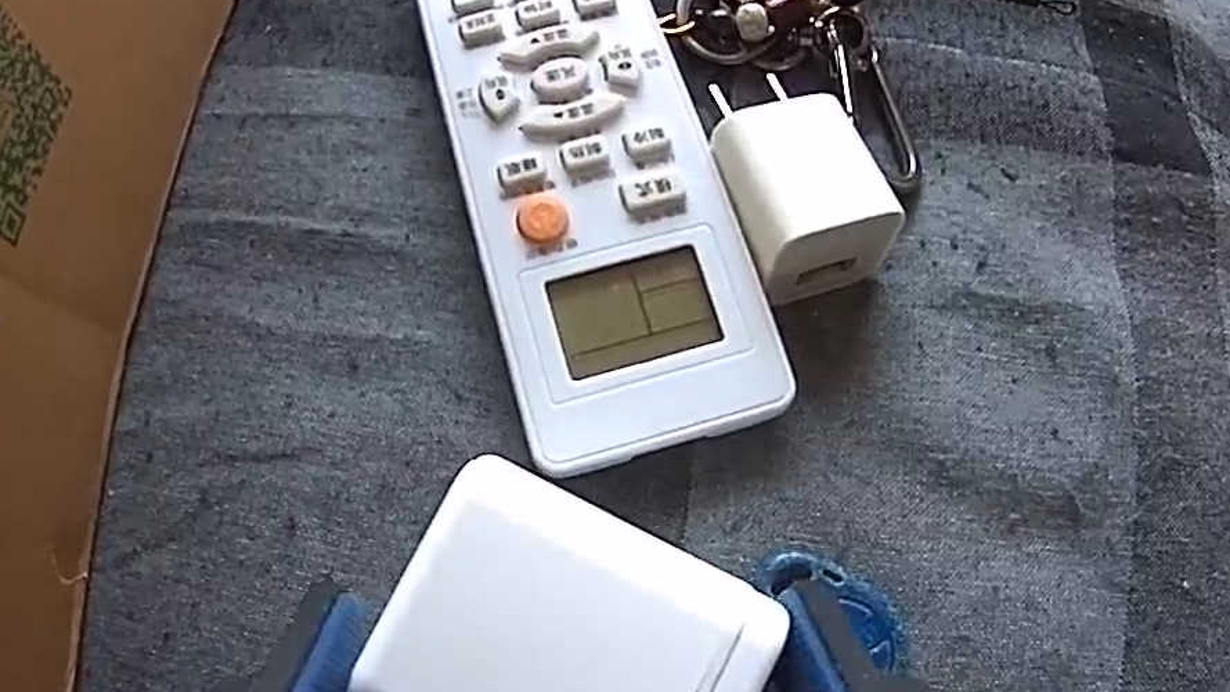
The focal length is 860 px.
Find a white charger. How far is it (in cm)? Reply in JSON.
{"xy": [552, 652], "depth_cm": 10.3}
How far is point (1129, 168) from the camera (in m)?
0.16
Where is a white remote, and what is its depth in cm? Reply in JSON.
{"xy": [613, 252], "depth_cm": 15.0}
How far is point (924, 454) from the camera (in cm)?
14.5
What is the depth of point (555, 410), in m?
0.14
